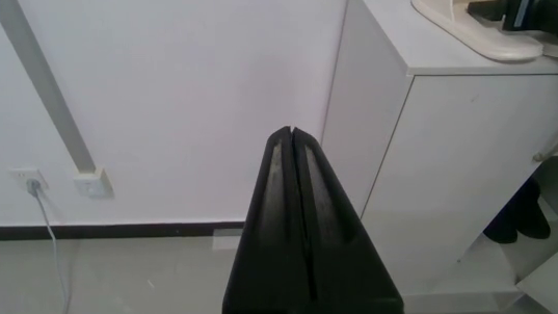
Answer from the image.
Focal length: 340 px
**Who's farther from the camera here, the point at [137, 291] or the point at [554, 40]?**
the point at [137, 291]

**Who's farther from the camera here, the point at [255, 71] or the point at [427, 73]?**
the point at [255, 71]

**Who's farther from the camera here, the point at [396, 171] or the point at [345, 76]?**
the point at [345, 76]

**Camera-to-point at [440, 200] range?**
47.5 centimetres

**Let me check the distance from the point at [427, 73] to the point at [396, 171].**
13.1 centimetres

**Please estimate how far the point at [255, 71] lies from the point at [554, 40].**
40.0 centimetres

